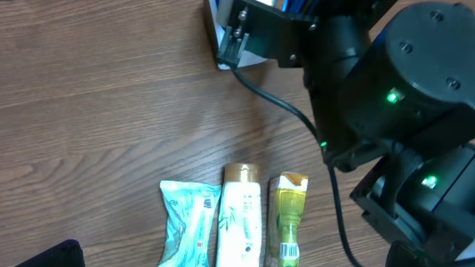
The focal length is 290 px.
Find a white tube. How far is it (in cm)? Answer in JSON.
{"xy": [239, 234], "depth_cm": 37.0}
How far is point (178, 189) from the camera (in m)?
0.388
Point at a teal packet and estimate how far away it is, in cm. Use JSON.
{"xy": [189, 198], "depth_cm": 38.4}
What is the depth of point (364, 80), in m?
0.171
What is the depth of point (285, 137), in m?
0.451
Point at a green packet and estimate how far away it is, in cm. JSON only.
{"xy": [288, 185], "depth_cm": 37.8}
